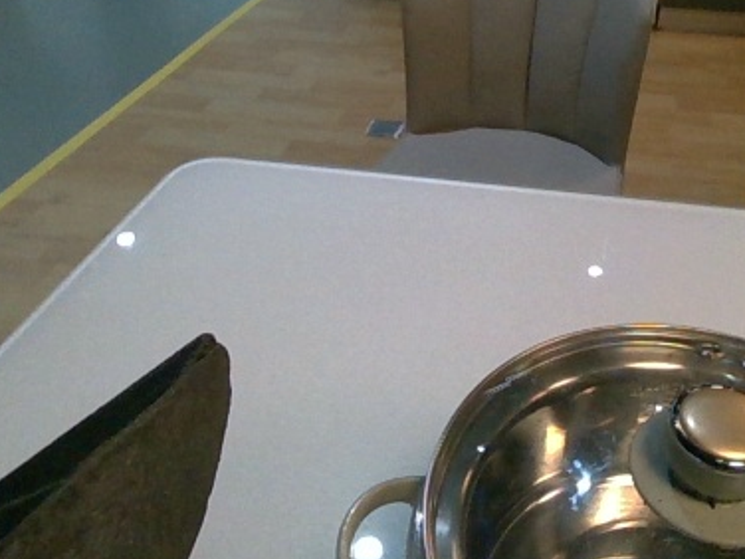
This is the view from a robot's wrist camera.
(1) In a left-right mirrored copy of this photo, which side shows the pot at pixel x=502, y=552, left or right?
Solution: left
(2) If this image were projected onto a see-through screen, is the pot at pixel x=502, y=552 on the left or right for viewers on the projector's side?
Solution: right
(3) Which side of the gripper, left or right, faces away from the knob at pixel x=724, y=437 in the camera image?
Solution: left
